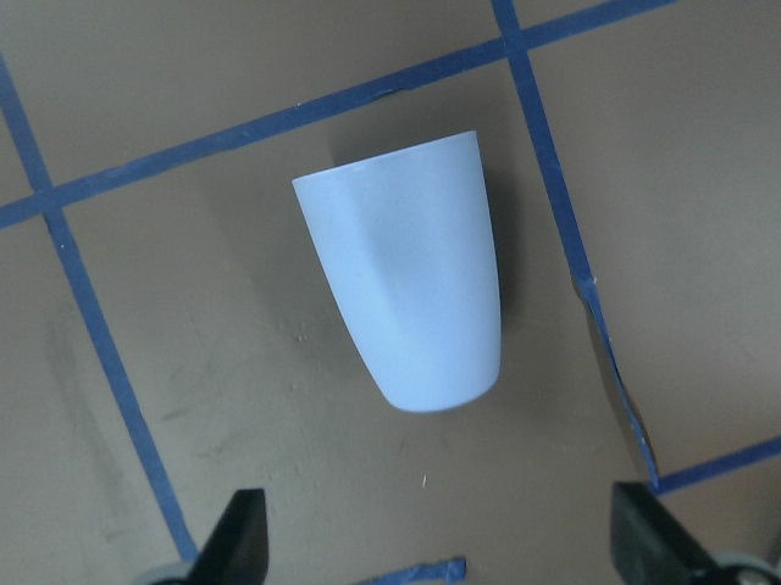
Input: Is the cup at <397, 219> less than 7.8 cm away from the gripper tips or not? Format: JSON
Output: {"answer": false}
